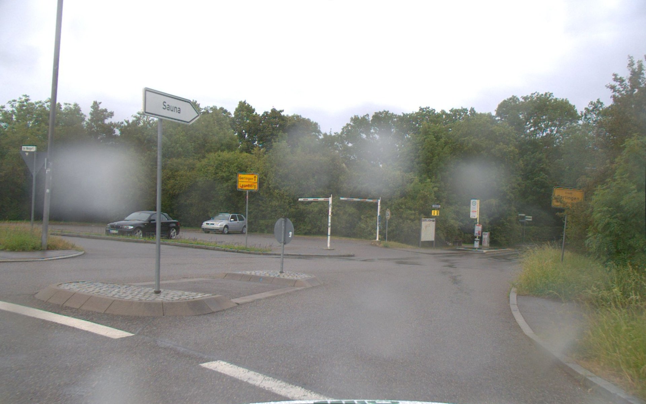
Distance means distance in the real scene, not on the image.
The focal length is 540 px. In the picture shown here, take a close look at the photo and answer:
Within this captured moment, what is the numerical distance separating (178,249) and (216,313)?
12.7m

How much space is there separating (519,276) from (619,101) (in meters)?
8.24

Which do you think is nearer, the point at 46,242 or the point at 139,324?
the point at 139,324

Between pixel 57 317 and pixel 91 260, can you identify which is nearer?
pixel 57 317

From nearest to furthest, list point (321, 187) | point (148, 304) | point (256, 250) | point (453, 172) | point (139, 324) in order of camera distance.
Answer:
point (139, 324), point (148, 304), point (256, 250), point (321, 187), point (453, 172)

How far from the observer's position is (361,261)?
20.0 meters

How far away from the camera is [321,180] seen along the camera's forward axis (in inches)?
1694

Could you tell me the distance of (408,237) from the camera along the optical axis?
39.4 metres

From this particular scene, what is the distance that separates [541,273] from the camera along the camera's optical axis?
498 inches

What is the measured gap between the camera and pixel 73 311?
668cm

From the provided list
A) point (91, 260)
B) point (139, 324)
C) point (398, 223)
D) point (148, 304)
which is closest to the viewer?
point (139, 324)

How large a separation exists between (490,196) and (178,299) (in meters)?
54.9

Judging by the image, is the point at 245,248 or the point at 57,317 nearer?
the point at 57,317

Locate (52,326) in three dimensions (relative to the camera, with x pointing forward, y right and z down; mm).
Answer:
(6001, -3044, 1347)

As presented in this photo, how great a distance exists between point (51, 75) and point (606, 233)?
49.0 ft

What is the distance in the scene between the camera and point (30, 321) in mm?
6137

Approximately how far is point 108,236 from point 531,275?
60.4ft

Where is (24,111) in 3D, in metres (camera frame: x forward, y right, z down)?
(54.08, -30.29, -8.27)

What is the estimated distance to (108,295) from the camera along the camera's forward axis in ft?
23.4

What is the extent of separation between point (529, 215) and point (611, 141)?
57.1m

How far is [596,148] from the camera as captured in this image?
18579mm

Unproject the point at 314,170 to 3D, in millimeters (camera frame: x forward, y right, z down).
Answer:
(43295, -1085, -2176)

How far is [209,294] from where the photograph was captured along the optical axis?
7.63 metres
